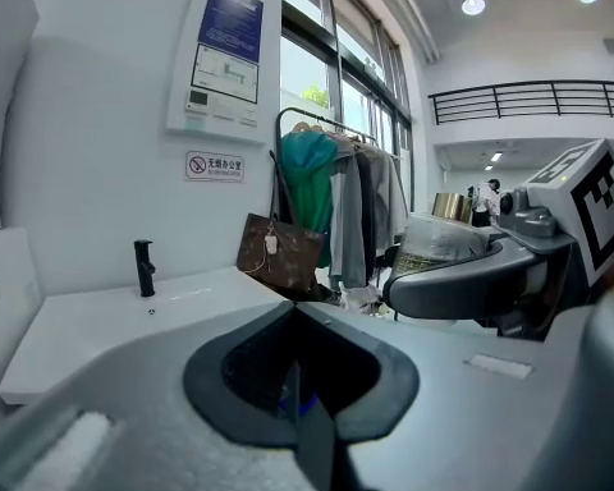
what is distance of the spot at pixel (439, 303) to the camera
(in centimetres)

That's 10.8cm.

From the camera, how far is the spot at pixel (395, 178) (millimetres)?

1119mm, roughly.

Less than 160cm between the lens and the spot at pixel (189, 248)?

yes

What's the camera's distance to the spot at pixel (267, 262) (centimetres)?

Roughly 78.0cm.

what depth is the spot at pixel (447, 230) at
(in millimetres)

122mm, roughly.

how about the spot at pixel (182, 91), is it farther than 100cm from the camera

no

